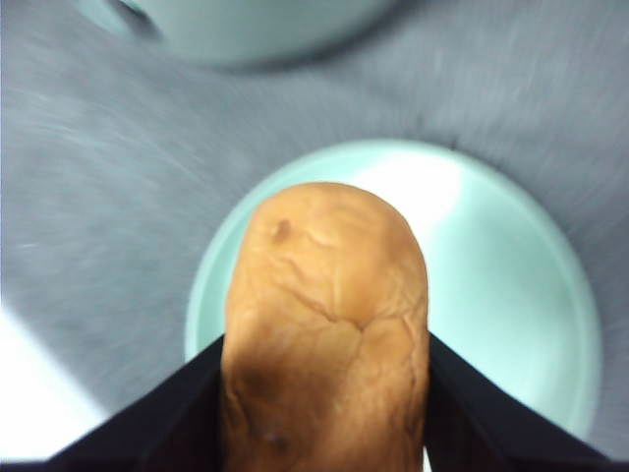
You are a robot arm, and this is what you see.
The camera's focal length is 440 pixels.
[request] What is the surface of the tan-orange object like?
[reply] It is lumpy and creased, with a small darker spot near the top.
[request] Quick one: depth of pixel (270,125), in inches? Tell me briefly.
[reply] Somewhere near 10.9 inches.
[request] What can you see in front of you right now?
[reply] I see a lumpy tan-orange object that looks like a potato between my dark gripper fingers, above a pale green plate on a grey surface, with part of another greenish object at the top.
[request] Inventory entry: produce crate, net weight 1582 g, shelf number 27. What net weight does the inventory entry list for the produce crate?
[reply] The listed net weight is 1582 g.
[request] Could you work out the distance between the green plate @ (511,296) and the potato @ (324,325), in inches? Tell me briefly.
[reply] Around 6.5 inches, point to point.
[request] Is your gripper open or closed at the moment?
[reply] It is partly open, with its fingers apart on either side of a tan-orange object.
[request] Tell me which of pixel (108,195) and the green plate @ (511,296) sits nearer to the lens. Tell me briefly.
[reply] Closer: the green plate @ (511,296)
